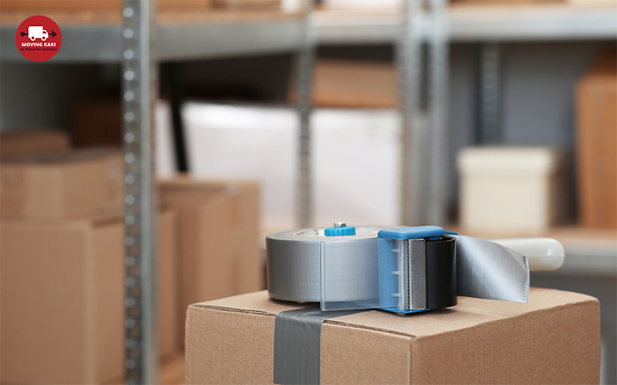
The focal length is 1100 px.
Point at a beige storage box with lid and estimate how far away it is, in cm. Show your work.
Pixel: (513, 188)
Edges: (460, 189), (568, 187)
Span in pixels = √((568 − 460)² + (189 − 187)²) = 108 px
Physical span ≈ 21.3 cm
Distance = focal length × physical span / span in pixels = 1100 × 21.3 / 108 = 216.9 cm
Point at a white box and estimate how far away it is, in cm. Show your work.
Pixel: (274, 159)
Edges: (187, 135), (398, 179)
Span in pixels = √((398 − 187)² + (179 − 135)²) = 216 px
Physical span ≈ 43.0 cm
Distance = focal length × physical span / span in pixels = 1100 × 43.0 / 216 = 219.0 cm
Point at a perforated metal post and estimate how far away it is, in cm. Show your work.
Pixel: (305, 123)
Edges: (304, 226), (308, 5)
Span in pixels = √((308 − 304)² + (226 − 5)²) = 221 px
Physical span ≈ 43.6 cm
Distance = focal length × physical span / span in pixels = 1100 × 43.6 / 221 = 217.0 cm
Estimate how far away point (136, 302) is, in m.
1.507
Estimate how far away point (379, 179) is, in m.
2.150
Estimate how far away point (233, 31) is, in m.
1.750
